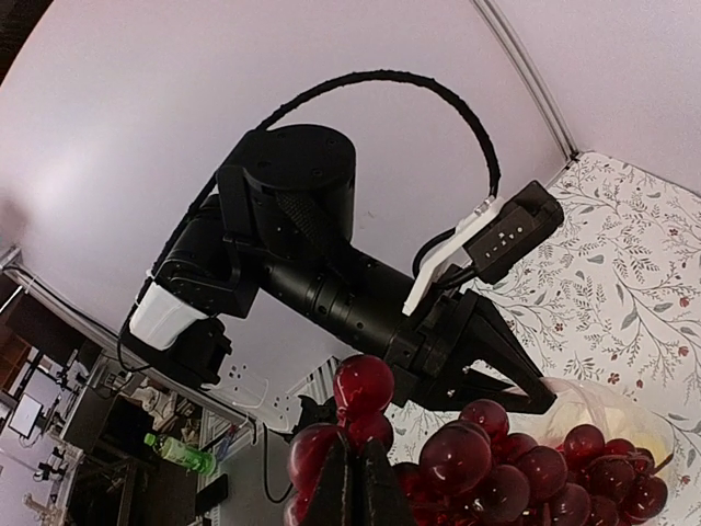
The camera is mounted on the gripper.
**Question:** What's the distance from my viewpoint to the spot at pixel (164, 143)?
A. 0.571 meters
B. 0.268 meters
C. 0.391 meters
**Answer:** A

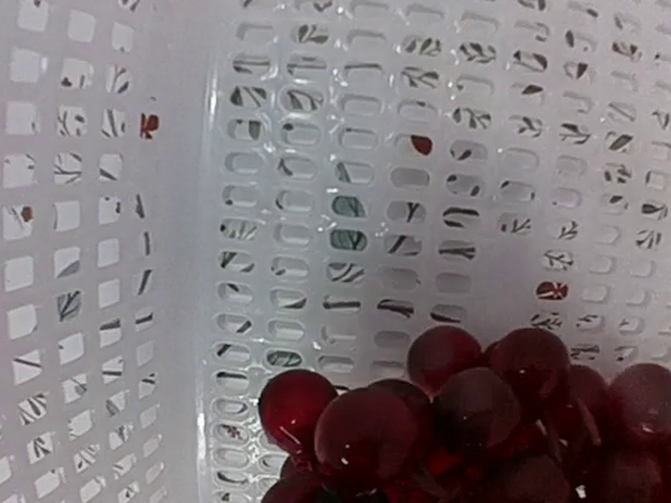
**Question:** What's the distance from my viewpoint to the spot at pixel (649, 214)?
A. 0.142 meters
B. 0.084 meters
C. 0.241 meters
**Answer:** A

